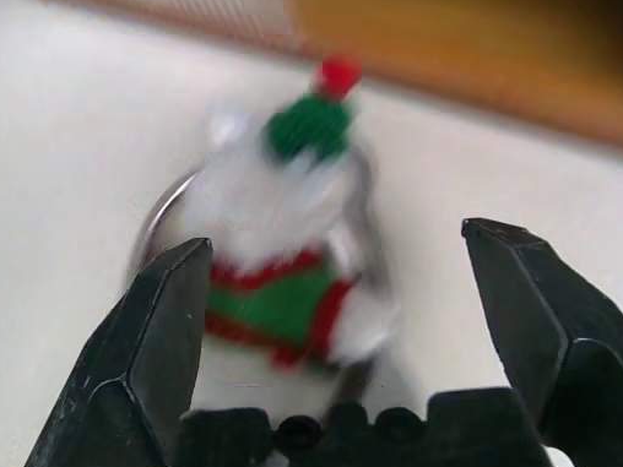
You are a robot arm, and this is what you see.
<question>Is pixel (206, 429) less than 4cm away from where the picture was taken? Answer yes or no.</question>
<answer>No.</answer>
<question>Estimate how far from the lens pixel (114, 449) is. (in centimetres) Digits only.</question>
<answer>6.5</answer>
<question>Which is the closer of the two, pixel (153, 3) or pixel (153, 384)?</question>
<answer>pixel (153, 384)</answer>
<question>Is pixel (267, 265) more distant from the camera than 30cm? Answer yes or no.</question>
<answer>No.</answer>
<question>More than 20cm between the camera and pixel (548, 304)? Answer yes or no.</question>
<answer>No.</answer>
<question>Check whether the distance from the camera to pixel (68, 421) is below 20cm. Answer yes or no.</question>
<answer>Yes.</answer>
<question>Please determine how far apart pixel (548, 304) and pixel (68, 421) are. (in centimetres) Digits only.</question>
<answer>7.0</answer>
